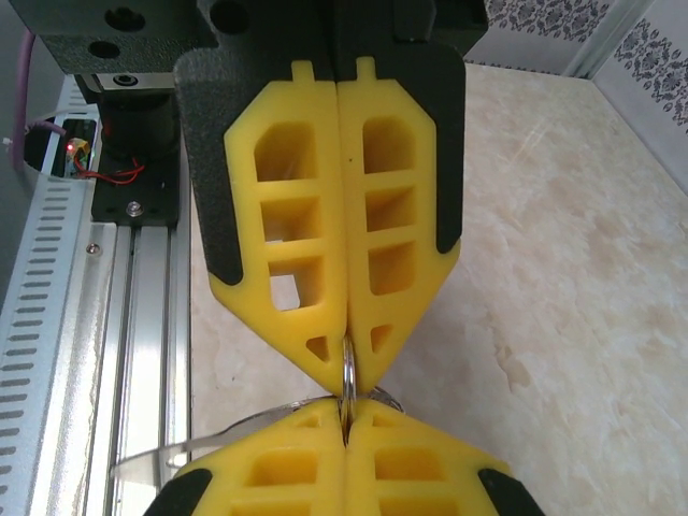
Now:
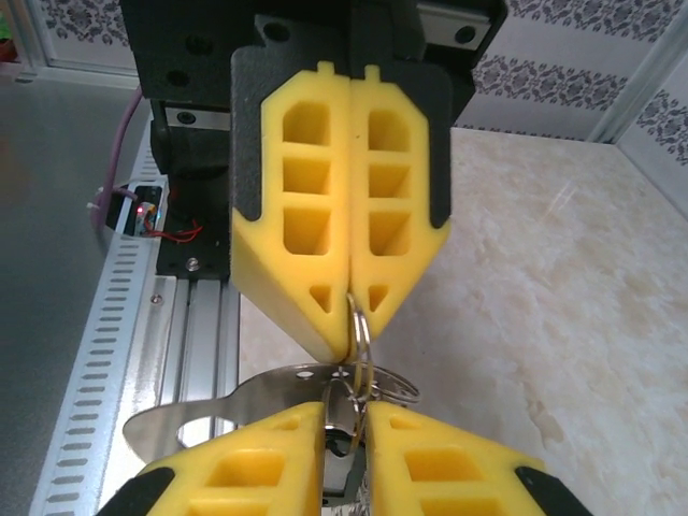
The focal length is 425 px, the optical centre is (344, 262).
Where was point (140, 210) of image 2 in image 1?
[70, 147]
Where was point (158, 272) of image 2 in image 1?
[94, 218]
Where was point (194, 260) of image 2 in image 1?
[135, 204]
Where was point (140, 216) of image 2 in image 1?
[70, 154]
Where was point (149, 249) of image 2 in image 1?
[83, 192]
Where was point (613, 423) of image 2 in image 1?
[578, 364]
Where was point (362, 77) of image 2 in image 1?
moved
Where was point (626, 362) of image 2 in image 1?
[592, 305]
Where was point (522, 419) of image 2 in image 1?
[490, 365]
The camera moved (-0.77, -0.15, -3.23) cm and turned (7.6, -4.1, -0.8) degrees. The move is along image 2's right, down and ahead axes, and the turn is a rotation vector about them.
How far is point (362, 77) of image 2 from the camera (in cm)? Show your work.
Same point in image 1: it moved, so can't triangulate
Depth by eye ~ 9.6 cm
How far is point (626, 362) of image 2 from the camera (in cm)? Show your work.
Same point in image 1: (592, 305)
Lens distortion: small
Without the rotation = (592, 305) rotated by (-7.6, 4.1, 0.8) degrees = (640, 371)
Disparity in x = 640 - 626 = 14 px
Pixels from centre = 640 - 344 = 296 px
Depth = (focal length * move right - pixels from centre * move ahead) / disparity = (425 * (-0.77) - 296 * (-3.23)) / 14 = (-327.25 - (-956.08)) / 14 = 628.83 / 14 = 44.9 cm
